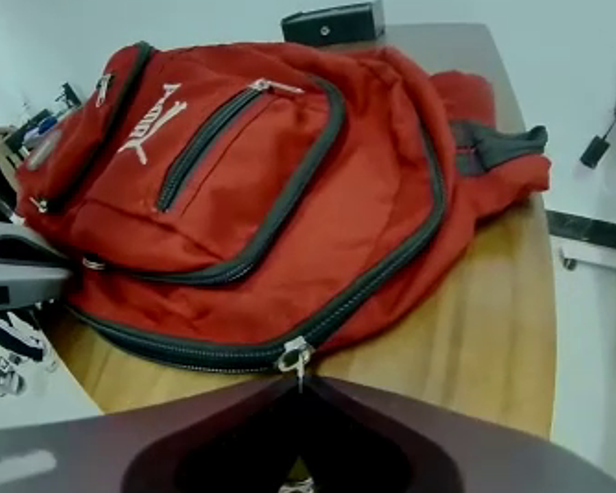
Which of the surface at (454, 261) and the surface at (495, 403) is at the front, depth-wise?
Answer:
the surface at (495, 403)
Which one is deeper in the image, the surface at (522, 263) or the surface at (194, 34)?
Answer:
the surface at (194, 34)
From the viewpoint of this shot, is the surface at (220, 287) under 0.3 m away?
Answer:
yep
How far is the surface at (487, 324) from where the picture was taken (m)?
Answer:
0.132 m
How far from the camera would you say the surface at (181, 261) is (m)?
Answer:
0.165 m
